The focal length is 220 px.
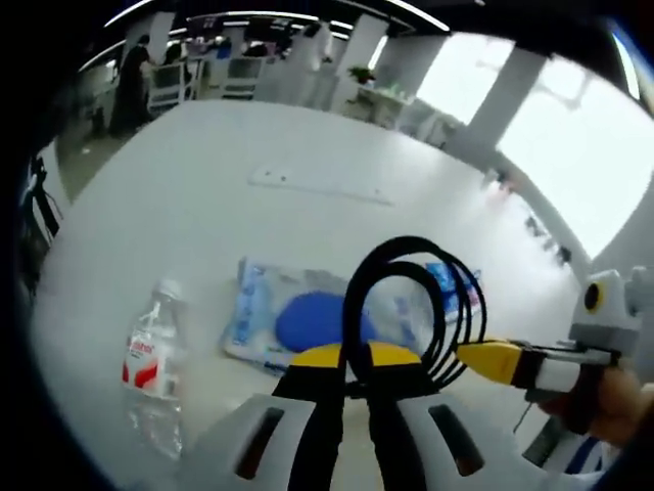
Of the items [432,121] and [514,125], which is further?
[432,121]

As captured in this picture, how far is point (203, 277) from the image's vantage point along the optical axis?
216 mm

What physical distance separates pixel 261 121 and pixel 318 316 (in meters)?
0.611

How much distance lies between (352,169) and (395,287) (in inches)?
12.31

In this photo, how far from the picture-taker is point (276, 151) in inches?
17.29

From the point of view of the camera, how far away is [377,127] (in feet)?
2.780

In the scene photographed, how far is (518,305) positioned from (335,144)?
2.090ft

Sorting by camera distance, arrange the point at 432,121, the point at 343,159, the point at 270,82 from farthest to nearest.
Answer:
the point at 432,121 → the point at 270,82 → the point at 343,159

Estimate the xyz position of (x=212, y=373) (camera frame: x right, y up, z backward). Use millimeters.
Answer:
(-133, -120, -157)

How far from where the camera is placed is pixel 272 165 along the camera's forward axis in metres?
0.400

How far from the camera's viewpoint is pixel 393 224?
40.0 centimetres

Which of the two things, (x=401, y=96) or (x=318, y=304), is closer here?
(x=318, y=304)

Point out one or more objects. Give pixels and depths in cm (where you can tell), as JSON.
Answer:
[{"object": "person", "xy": [131, 82]}, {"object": "red label", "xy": [153, 358]}, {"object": "coiled black cable", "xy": [409, 249]}, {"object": "flat white strip", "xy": [317, 184], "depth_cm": 40.2}, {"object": "white table", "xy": [204, 205], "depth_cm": 28.1}, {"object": "blue packet", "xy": [450, 278]}]

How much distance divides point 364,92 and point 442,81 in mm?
1404

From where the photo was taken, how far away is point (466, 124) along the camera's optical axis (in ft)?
7.554

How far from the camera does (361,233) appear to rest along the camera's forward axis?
35.3 cm

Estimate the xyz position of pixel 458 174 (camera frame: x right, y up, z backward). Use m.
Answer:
(0.481, 0.336, -0.819)

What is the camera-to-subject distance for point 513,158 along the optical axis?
72.47 inches
